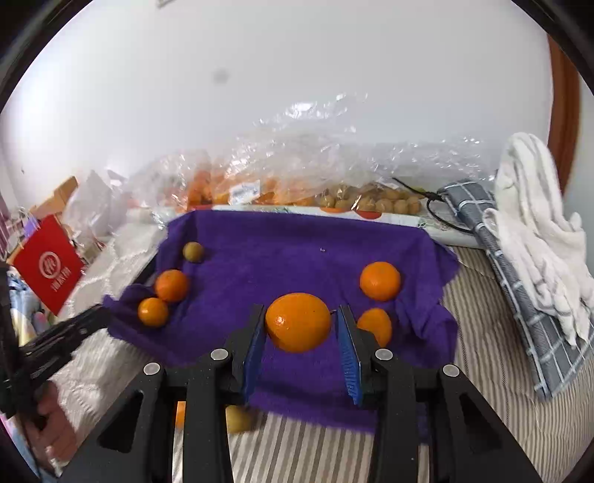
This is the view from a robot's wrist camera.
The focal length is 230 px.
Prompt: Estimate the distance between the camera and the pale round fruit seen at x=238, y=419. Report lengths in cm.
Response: around 13.3 cm

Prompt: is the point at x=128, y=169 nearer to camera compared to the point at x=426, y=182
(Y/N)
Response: N

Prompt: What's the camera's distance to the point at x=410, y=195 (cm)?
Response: around 31.1 cm

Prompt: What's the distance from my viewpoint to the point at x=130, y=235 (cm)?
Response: around 36.7 cm

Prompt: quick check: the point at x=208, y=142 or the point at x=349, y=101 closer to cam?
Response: the point at x=349, y=101

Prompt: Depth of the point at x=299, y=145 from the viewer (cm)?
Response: around 33.2 cm

